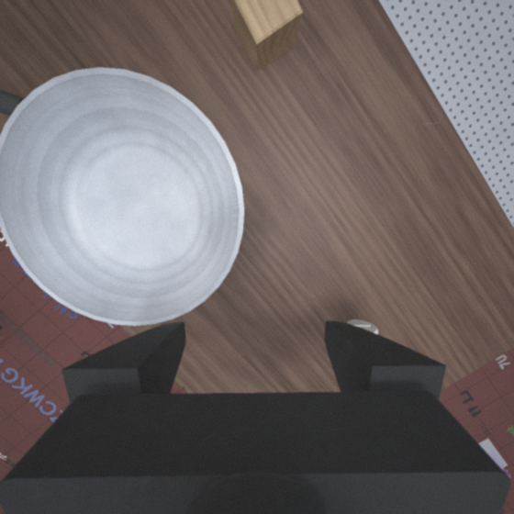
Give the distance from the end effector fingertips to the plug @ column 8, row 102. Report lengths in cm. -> 21.4 cm, roughly.
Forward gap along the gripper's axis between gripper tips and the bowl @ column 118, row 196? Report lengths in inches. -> It's 1.2 in.
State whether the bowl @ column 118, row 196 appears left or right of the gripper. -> That's left.
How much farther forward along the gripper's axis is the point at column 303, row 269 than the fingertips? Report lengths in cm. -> That'd be 3.1 cm.
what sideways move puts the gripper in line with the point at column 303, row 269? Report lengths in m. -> It's 0.037 m to the right.
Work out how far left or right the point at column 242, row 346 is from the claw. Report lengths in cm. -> My estimate is 1.0 cm to the left.
